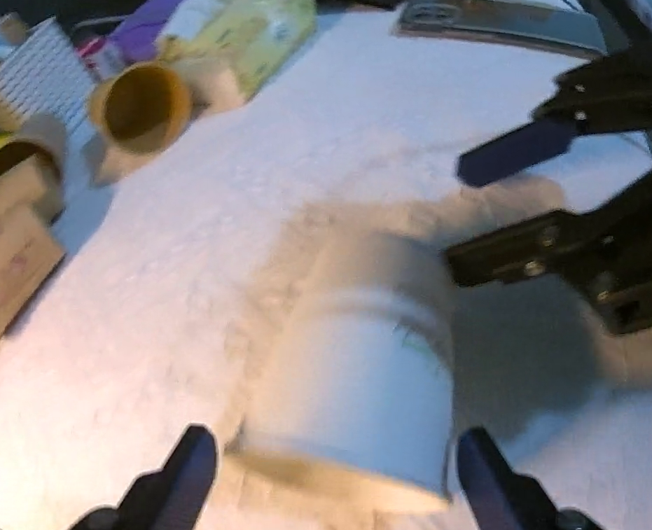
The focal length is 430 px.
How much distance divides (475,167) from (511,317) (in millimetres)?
69

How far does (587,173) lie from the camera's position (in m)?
0.205

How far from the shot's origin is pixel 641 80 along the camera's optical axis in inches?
4.77

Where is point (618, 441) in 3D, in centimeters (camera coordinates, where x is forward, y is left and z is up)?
(13.1, -11.8, -6.6)

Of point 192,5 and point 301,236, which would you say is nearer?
point 301,236

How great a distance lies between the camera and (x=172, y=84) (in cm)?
29.5

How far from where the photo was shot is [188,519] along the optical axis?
0.085m

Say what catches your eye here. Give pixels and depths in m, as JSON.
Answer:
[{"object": "white paper cup", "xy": [364, 392], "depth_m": 0.102}]

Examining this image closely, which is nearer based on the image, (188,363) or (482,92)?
(188,363)

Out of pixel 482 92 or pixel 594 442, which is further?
pixel 482 92

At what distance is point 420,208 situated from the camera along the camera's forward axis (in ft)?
0.706

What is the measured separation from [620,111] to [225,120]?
10.07 inches

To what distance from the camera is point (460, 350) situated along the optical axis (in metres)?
0.170

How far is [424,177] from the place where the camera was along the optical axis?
0.226 m

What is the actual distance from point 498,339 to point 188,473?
0.438 feet

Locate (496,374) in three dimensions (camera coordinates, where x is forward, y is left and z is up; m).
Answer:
(0.161, -0.070, -0.043)

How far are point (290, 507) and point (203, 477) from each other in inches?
2.67

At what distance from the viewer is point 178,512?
3.12 inches
